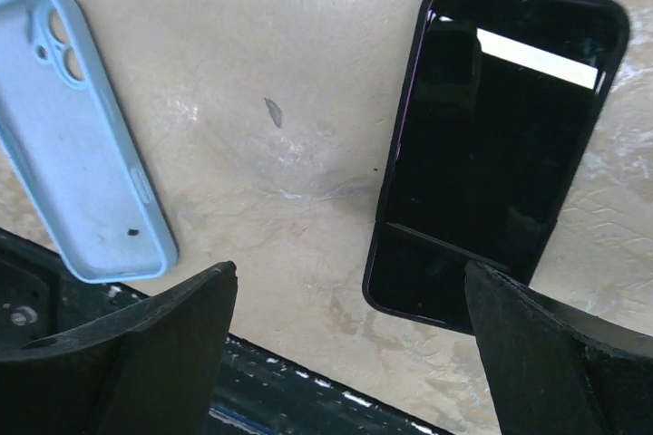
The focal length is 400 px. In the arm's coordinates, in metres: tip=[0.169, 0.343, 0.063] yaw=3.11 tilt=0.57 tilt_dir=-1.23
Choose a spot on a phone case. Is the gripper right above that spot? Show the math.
Phone case: pixel (53, 112)
Spot straight below the gripper: (369, 251)
Error right in the image: about -0.171 m
Error up in the image: about 0.064 m
Image right, in the arm's axes = (cos(yaw), sin(yaw)) = (cos(3.11), sin(3.11)) = (-1.000, 0.032)
Image up, in the arm's axes = (-sin(yaw), cos(yaw)) = (-0.032, -1.000)
Move = error right * image right + error up * image up = -0.171 * (-1.000, 0.032) + 0.064 * (-0.032, -1.000) = (0.169, -0.069) m
Goal = tip + move = (0.169, 0.343) + (0.169, -0.069) = (0.338, 0.274) m
Distance to move = sqrt(0.169^2 + (-0.069)^2) = 0.183 m
Lined up (within 0.02 m)? 0.183 >= 0.02, so no
